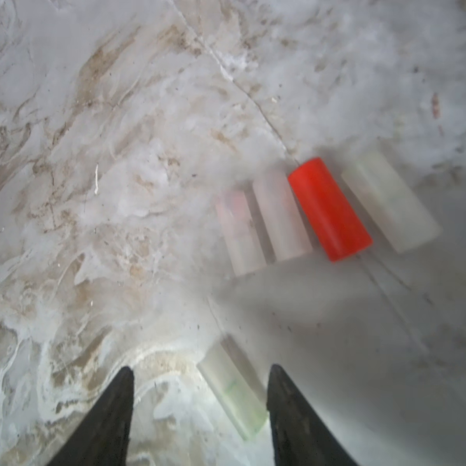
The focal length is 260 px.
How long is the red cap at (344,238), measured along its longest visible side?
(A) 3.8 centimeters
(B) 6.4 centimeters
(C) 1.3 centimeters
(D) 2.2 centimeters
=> (A)
